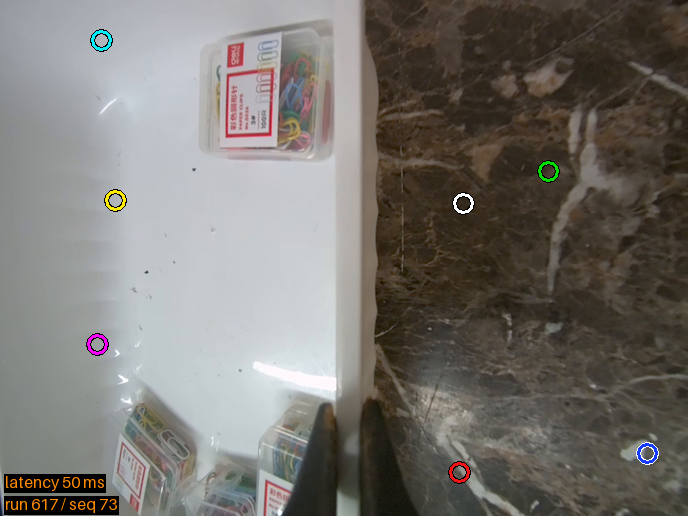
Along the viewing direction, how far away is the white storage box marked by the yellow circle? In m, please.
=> Approx. 0.192 m
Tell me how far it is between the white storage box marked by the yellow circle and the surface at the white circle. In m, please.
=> Approx. 0.214 m
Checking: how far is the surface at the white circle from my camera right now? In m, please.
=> Approx. 0.134 m
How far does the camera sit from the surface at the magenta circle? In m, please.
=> Approx. 0.199 m
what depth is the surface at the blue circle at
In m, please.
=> Approx. 0.116 m
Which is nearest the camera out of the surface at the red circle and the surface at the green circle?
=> The surface at the green circle
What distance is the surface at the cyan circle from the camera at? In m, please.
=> Approx. 0.169 m
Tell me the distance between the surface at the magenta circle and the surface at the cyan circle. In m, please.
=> Approx. 0.177 m
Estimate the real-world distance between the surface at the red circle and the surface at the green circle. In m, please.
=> Approx. 0.141 m
